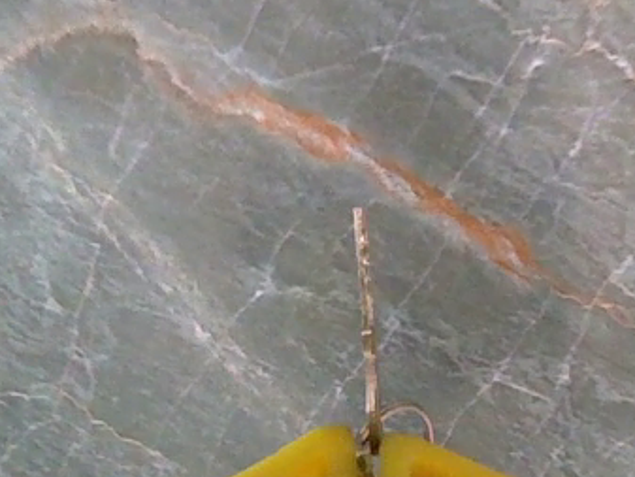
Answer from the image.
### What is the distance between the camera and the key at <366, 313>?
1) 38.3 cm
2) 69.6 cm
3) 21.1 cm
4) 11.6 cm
4

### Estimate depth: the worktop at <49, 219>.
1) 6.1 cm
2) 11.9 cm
2

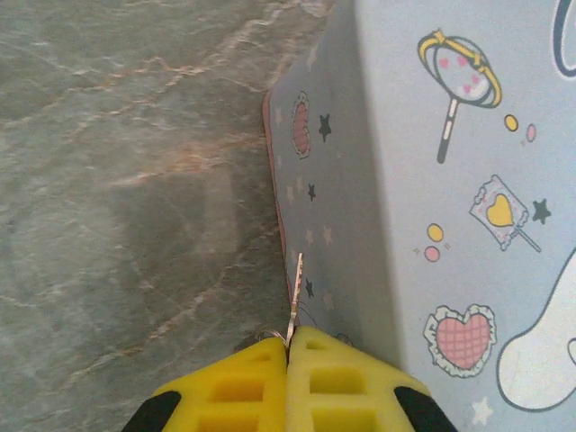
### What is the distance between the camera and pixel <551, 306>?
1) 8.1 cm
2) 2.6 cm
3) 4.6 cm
1

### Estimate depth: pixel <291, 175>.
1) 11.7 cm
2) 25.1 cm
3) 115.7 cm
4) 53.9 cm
1

